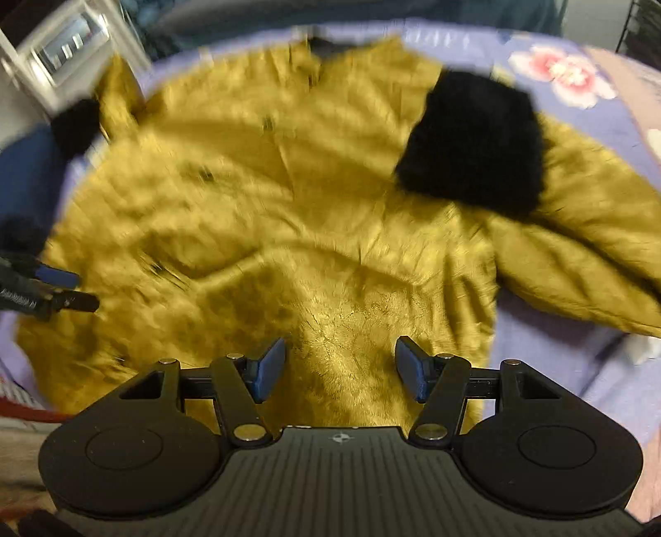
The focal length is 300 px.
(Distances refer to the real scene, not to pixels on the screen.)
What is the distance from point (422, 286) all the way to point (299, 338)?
87mm

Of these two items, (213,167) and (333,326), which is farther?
(213,167)

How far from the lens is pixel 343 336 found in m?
0.190

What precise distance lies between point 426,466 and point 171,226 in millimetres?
281

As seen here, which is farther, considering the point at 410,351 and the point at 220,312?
the point at 220,312

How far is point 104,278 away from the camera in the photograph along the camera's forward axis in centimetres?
26.1

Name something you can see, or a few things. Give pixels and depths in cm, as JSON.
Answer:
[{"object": "floral-print sheet", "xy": [566, 79], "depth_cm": 30.0}]

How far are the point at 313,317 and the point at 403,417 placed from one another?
0.084 meters

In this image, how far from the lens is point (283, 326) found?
19.9 cm

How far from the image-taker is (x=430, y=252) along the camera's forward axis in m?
0.203

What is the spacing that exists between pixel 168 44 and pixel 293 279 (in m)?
1.392

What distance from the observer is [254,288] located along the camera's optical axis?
21.2cm

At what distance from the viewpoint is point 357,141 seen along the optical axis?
25.4cm

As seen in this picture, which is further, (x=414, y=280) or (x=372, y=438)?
(x=414, y=280)

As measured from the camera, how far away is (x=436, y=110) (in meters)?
0.210

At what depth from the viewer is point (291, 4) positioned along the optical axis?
66.5cm

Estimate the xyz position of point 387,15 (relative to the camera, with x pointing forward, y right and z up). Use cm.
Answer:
(60.7, 12.3, 66.6)

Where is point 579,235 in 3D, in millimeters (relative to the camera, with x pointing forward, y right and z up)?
(160, 159, 22)
